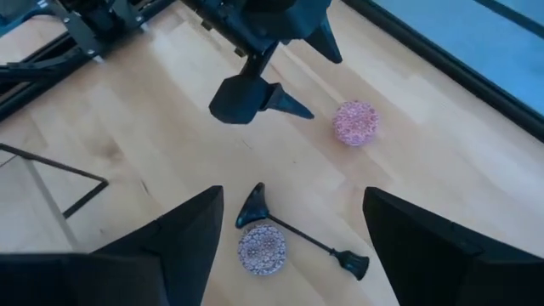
Tell me whether the jaws would still fall short of the black holder at column 292, row 231 once pushed 500 mm along their axis. (yes/no)
No.
camera view, up or down, to get the fingers pointed at the black holder at column 292, row 231
Down.
